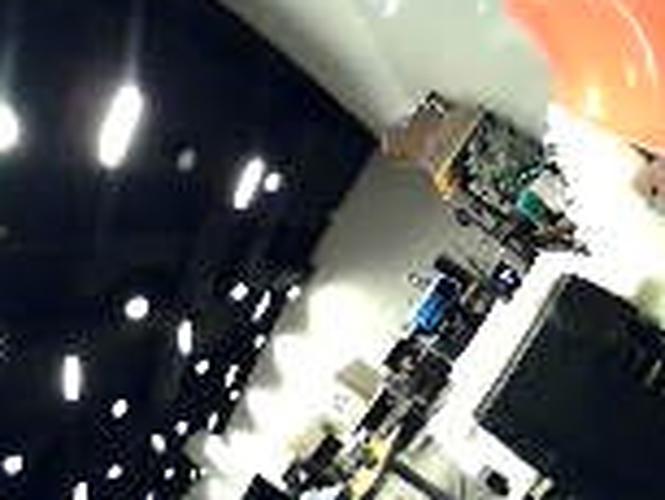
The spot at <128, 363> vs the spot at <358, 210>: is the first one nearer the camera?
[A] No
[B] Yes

B

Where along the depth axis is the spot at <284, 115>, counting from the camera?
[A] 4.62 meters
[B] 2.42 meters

A

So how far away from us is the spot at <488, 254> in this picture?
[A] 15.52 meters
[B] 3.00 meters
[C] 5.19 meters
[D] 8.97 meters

C

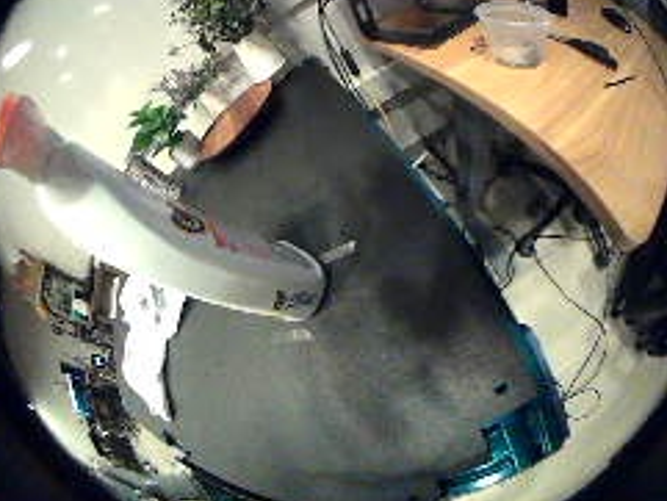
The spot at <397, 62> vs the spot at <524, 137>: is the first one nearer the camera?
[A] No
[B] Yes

A

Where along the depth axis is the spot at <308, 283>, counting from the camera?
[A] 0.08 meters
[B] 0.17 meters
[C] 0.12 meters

B

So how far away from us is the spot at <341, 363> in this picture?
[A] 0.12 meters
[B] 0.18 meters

B

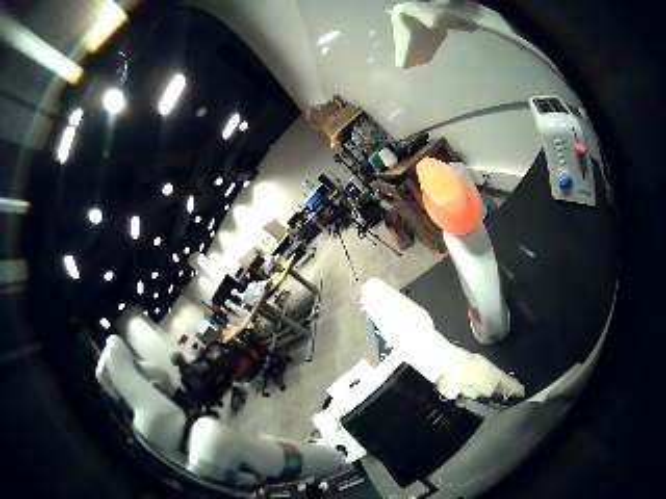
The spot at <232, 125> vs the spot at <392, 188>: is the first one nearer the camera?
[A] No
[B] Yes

A

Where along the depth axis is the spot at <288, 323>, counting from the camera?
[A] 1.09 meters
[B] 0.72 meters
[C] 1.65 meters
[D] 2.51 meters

C

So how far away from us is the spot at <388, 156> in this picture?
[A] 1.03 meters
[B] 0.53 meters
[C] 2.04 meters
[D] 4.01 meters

A

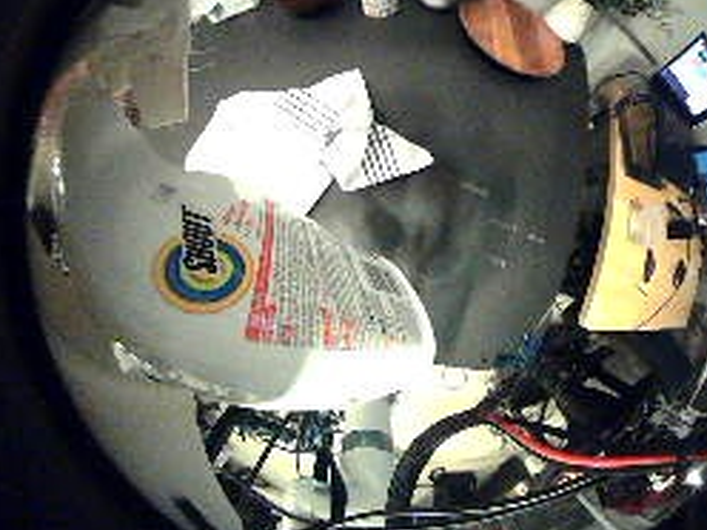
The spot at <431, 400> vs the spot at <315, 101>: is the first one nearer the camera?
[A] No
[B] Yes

A

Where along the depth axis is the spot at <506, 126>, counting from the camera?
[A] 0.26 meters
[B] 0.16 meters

A

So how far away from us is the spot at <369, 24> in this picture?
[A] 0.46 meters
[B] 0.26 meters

B

